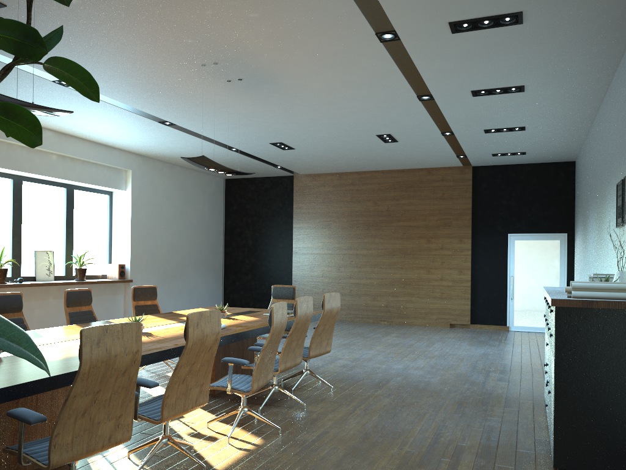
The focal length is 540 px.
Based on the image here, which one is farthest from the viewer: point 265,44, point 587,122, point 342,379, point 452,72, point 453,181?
point 453,181

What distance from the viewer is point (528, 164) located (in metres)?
12.0

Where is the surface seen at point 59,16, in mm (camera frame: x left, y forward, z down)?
(2346, 5014, -2255)

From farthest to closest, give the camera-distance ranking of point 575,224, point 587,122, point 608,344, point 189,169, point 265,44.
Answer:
1. point 189,169
2. point 575,224
3. point 587,122
4. point 265,44
5. point 608,344

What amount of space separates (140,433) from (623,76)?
596 cm

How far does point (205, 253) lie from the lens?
13997 millimetres

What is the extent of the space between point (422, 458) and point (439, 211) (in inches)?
359

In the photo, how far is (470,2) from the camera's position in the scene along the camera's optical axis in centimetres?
465

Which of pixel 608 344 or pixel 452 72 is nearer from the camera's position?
pixel 608 344

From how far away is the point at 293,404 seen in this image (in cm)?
560

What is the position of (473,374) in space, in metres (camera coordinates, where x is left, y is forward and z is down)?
(-2.15, 7.25, 1.53)

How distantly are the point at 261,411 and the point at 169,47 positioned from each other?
12.7 ft

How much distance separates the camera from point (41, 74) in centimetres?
664

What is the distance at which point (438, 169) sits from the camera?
41.3 ft

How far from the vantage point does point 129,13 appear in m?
4.93

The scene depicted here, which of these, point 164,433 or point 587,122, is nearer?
point 164,433

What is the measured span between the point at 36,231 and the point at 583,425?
9303 millimetres

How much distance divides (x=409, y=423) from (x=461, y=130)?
226 inches

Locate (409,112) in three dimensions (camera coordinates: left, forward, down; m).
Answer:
(-1.44, 8.04, -2.19)

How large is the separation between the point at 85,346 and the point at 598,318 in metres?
3.32

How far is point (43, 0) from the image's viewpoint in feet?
15.5

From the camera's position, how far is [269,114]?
326 inches

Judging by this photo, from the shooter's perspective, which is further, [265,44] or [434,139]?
[434,139]
